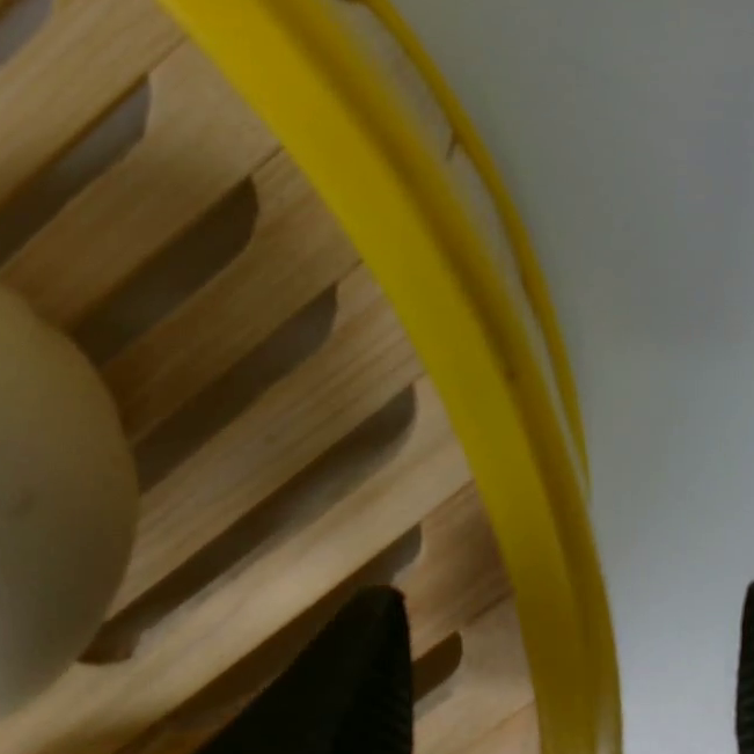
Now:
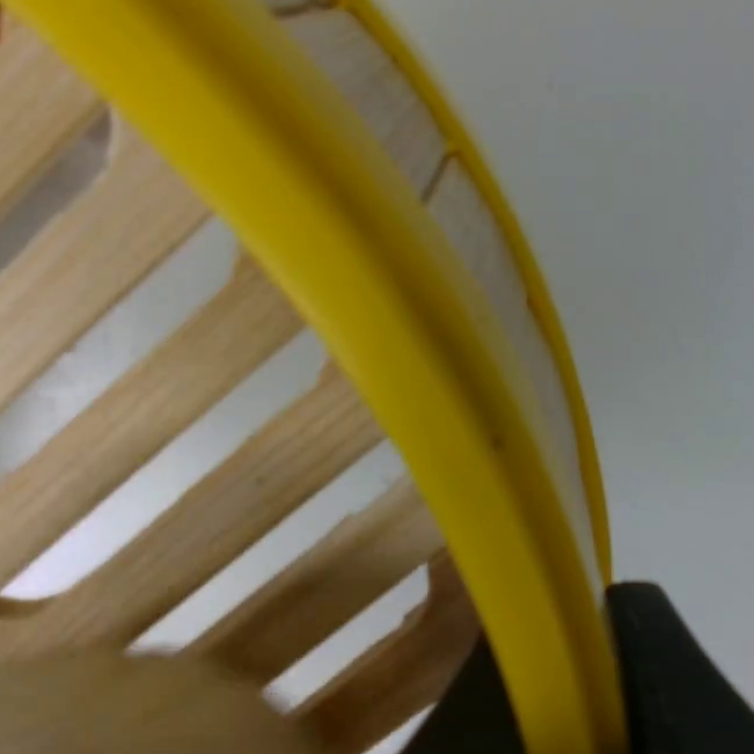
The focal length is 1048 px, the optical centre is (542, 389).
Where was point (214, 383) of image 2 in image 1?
moved
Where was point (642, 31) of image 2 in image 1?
out of view
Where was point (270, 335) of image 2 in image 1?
moved
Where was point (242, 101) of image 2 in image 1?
moved
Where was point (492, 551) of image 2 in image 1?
moved
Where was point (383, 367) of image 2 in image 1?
moved
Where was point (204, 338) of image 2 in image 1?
moved
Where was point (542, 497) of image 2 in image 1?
on the gripper
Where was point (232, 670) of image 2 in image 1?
moved
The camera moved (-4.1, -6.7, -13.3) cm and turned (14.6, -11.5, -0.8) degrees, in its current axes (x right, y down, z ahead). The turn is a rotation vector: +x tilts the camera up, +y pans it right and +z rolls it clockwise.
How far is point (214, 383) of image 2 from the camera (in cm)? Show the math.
Same point in image 1: it moved, so can't triangulate
Estimated depth ≈ 10.9 cm
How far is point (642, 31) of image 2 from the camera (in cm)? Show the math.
Same point in image 1: out of view, so can't triangulate
Estimated depth ≈ 26.5 cm
